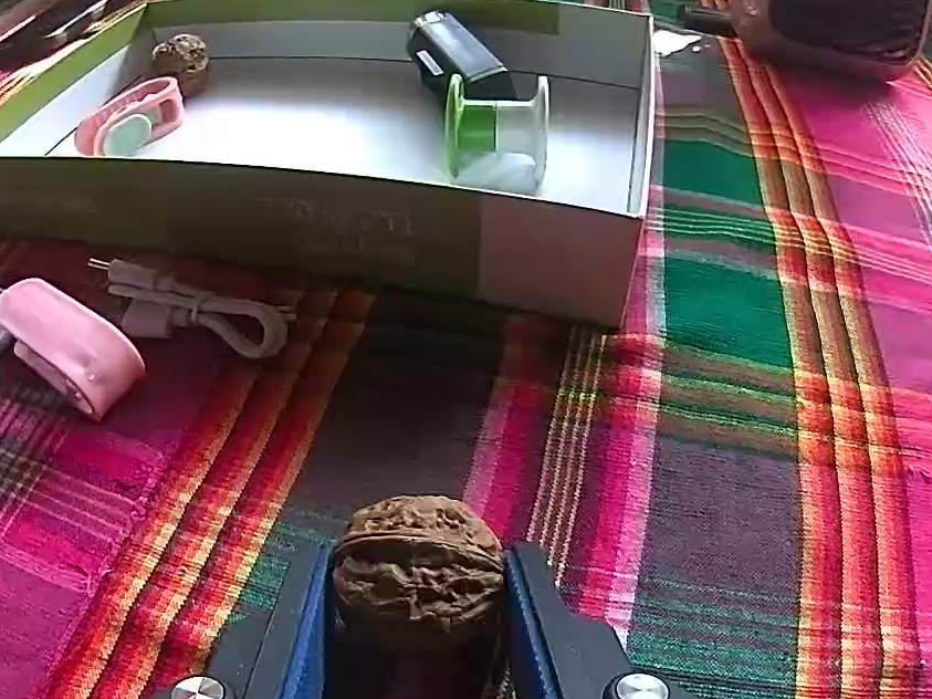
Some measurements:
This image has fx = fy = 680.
1. If you rotated this photo by 180 degrees, would the pink clip seen at x=67, y=342 be the higher of the two, compared with the walnut seen at x=417, y=576?
(1) no (2) yes
1
2. In a coordinate system for this image where y increases upward, would the pink clip seen at x=67, y=342 get a higher y value than the walnut seen at x=417, y=576?
(1) yes (2) no
1
3. From the viewpoint of someone facing the lens, which side is the pink clip seen at x=67, y=342 on when compared to the walnut seen at x=417, y=576, right or left?
(1) right (2) left
1
4. Quick one: tapping the walnut seen at x=417, y=576 to move it nearer the pink clip seen at x=67, y=342. left or right side, as seen in the image?
(1) left (2) right
2
